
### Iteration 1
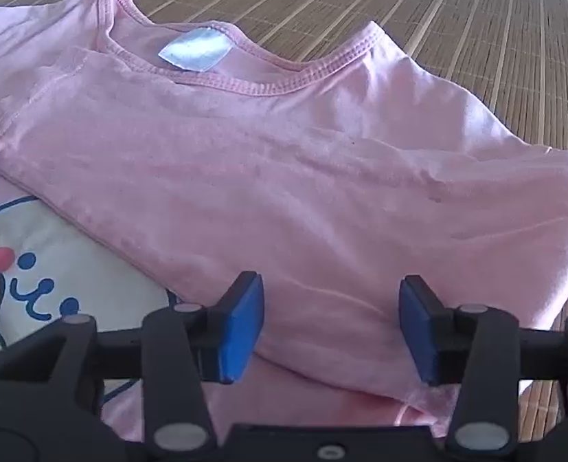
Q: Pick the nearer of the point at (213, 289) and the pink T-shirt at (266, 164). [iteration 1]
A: The point at (213, 289) is in front.

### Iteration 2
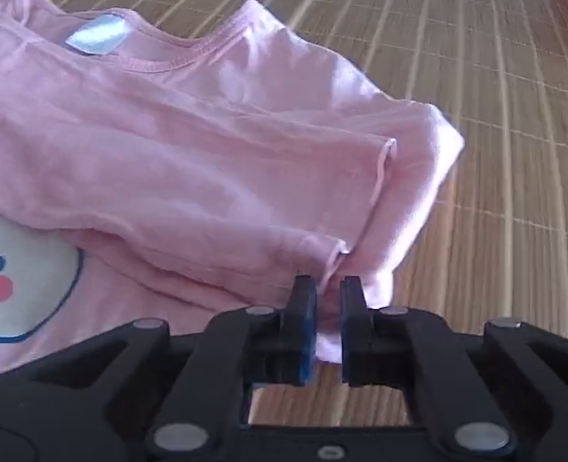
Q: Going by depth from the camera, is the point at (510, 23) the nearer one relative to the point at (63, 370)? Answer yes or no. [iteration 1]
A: No.
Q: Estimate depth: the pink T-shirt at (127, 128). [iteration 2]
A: It's 23.3 centimetres away.
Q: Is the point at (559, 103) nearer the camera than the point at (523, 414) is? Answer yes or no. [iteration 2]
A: No.
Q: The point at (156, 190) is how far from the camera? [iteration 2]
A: 20.9 centimetres or so.
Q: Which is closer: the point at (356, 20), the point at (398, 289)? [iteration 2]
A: the point at (398, 289)
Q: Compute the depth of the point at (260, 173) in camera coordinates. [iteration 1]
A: I'd say 20.4 centimetres.
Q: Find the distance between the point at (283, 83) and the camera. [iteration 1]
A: Around 24.4 centimetres.
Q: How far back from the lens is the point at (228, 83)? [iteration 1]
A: It's 24.4 centimetres away.
